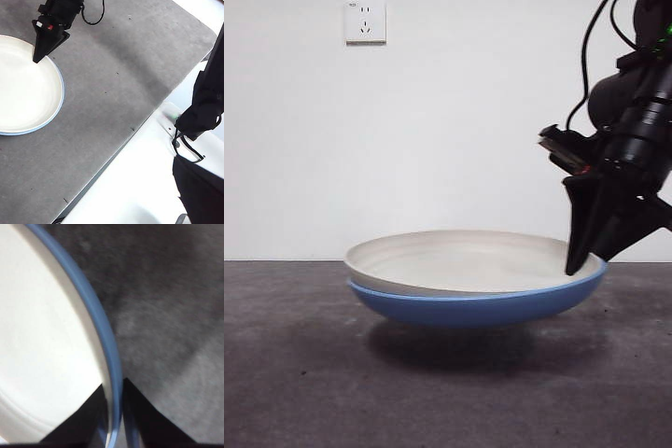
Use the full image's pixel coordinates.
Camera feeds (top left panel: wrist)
distance from fingertips to the blue plate at pixel column 59, row 92 (centimeters) = 42.9
distance from fingertips to the white plate at pixel column 0, row 83 (centimeters) = 42.9
